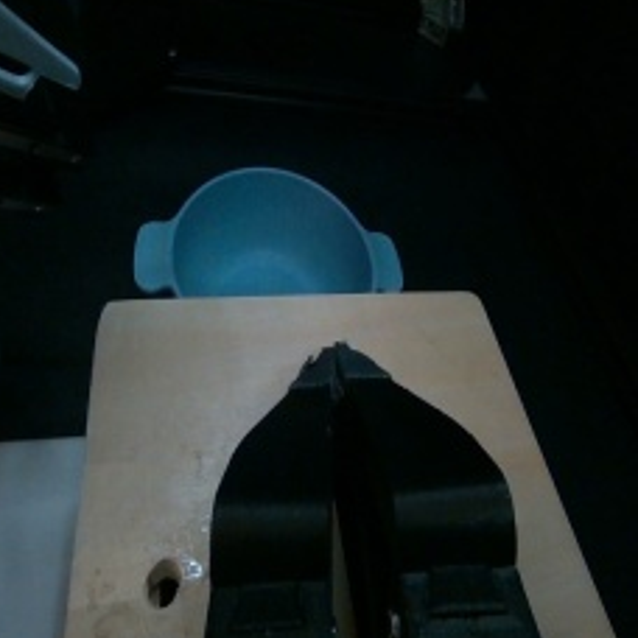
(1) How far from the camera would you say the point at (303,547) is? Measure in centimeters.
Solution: Roughly 7.1 centimeters from the viewpoint.
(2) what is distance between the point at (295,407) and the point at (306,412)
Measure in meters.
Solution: Around 0.003 meters, point to point.
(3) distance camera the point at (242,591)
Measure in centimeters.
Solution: Roughly 7.1 centimeters.
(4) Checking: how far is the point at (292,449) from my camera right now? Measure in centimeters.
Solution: 8.6 centimeters, roughly.
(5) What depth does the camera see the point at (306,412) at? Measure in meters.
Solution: 0.099 meters or so.
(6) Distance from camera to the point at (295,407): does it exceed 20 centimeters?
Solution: no
